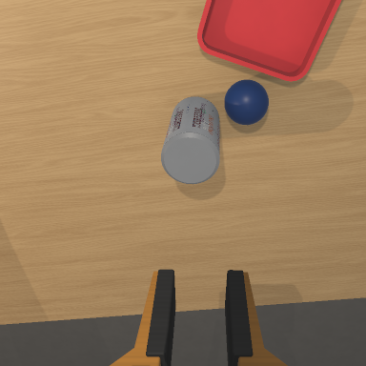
What is the lateral distance, with direction, from the gripper tips to the can?
left 0.5 inches

Sideways distance, fingertips to the ball?
right 2.0 inches

How far forward must the end effector still travel before its fingertips come level with the ball?
approximately 12.6 inches

How far ahead of your fingertips is the can, counting only the way the gripper faces?
approximately 10.0 inches

